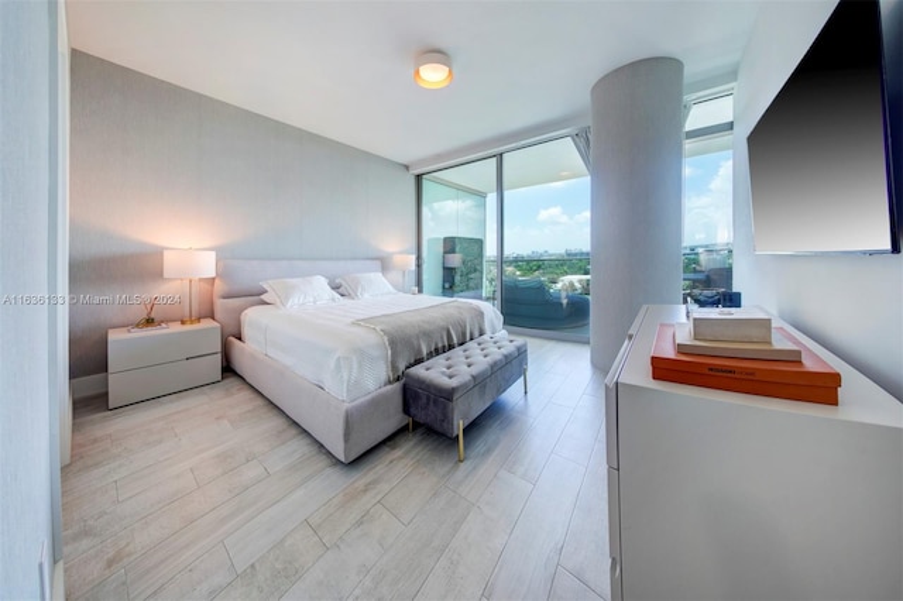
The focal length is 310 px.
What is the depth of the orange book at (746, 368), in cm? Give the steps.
Opposite edges: (650, 356), (839, 372)
Physical size ≈ 38.4 cm
Apparent size = √((839 − 650)² + (372 − 356)²) = 190 px
Depth = focal length × physical size / apparent size = 310 × 38.4 / 190 = 62.7 cm
